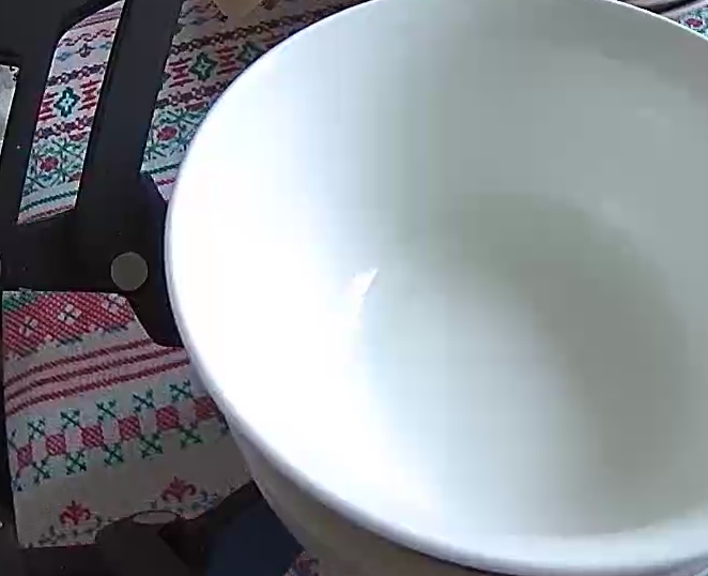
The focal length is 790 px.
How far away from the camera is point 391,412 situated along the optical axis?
0.436ft

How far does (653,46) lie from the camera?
0.129m

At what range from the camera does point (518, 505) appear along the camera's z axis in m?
0.120

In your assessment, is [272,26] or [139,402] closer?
[139,402]

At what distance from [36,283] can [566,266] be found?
9.8 cm

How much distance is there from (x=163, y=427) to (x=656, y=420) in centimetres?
13.1

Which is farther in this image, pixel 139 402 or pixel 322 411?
pixel 139 402

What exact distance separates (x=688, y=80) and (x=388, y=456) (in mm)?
83

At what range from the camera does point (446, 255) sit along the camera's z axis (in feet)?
0.480

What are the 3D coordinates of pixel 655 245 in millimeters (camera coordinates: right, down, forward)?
(54, -8, 136)

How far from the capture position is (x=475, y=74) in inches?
5.43

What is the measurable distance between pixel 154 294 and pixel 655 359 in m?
0.091

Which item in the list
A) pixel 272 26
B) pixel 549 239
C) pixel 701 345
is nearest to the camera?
pixel 701 345

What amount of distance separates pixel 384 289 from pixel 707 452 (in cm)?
6.3

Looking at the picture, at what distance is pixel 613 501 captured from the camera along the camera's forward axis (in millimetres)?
116

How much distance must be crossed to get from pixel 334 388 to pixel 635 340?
0.053m

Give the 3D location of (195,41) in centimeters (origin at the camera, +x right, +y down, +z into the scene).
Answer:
(-6.4, -9.4, 29.5)

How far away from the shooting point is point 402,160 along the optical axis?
14.2cm

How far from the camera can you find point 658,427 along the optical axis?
0.122 metres

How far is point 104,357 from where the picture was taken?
220 millimetres

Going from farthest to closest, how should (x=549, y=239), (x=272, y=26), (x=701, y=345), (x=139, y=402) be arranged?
(x=272, y=26), (x=139, y=402), (x=549, y=239), (x=701, y=345)

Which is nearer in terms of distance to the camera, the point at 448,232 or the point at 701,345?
the point at 701,345

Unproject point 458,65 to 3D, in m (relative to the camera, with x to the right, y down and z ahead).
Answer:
(0.018, -0.039, 0.137)
